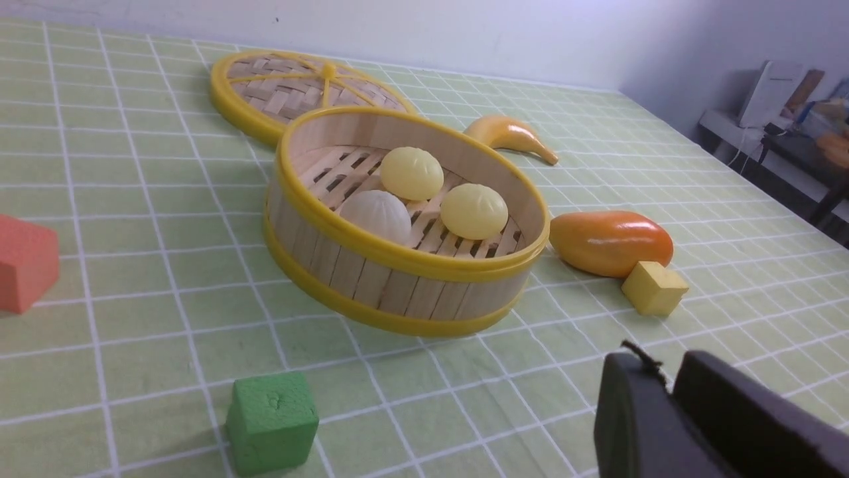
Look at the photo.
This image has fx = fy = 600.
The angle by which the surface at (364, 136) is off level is 83 deg.
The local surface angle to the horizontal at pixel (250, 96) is 10 deg.
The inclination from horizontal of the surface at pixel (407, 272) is 90 deg.
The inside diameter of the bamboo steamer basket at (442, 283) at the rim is 20.8 cm.
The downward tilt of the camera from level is 31 deg.
